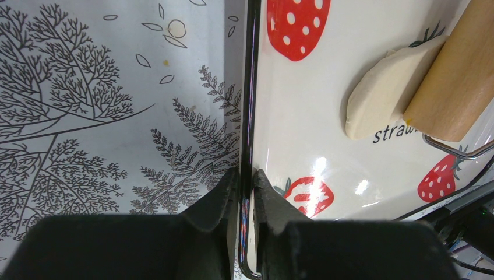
From the fingertips, the distance to the wooden roller comes to 14.8 cm.
Compared with the jaws, the dough is off to the right.
The lateral move that lines the hand up with the strawberry tray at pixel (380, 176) is 12.4 cm to the right.
